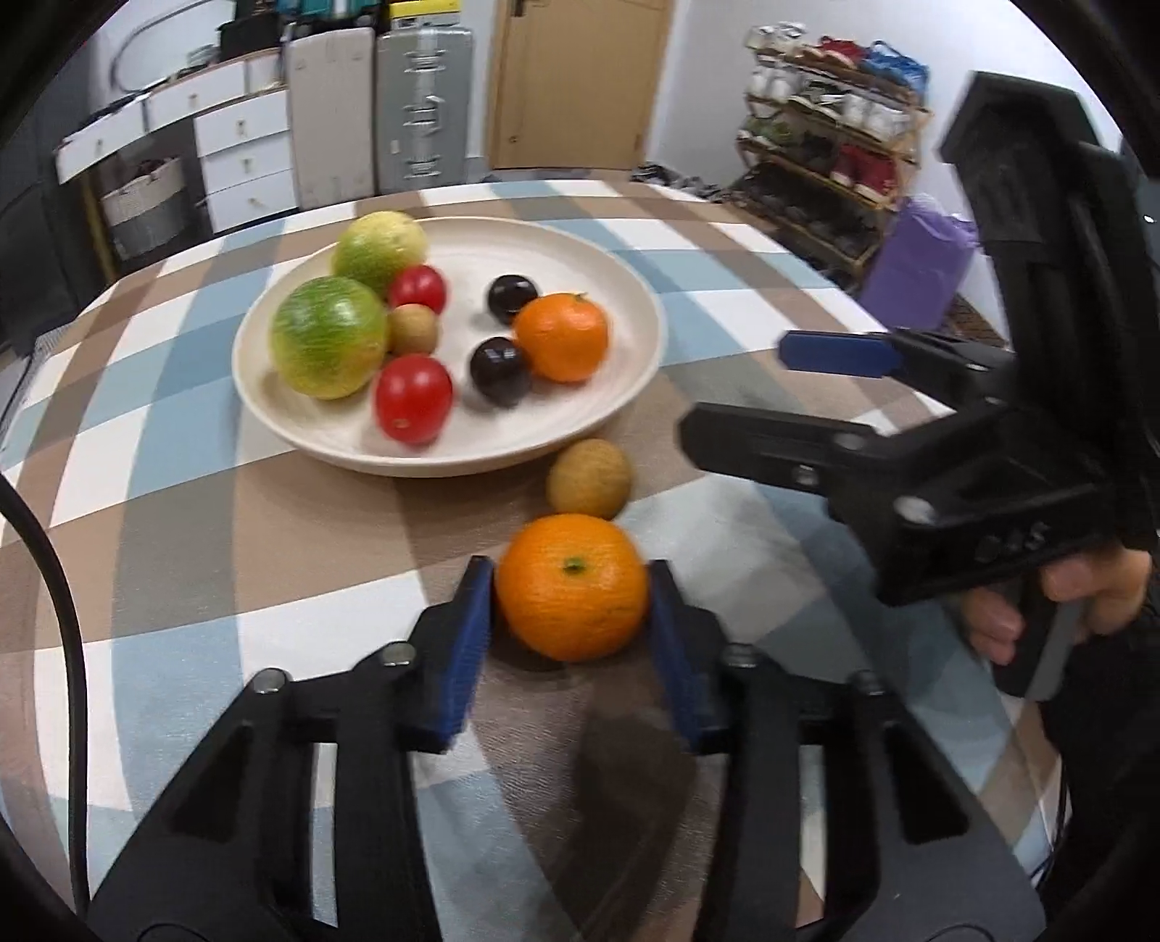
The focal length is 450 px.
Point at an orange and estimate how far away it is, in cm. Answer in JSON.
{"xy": [570, 577], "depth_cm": 10.7}
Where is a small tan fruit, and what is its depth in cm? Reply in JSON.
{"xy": [589, 479], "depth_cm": 15.0}
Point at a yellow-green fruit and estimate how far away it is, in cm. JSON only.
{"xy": [384, 243], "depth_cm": 21.1}
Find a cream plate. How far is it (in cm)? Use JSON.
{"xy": [473, 250], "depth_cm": 28.6}
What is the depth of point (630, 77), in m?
2.103
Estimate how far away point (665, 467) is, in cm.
19.4
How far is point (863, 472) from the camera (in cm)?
8.2
